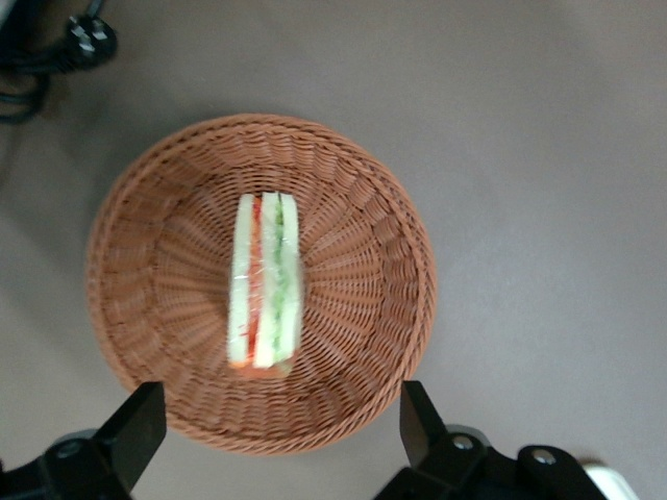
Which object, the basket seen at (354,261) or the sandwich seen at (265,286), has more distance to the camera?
the basket

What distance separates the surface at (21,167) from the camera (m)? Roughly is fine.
0.37 m

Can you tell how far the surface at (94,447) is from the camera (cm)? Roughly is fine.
10 cm

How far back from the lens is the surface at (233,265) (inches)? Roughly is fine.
12 in

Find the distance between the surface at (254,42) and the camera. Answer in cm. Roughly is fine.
36 cm

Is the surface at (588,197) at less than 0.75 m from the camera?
yes

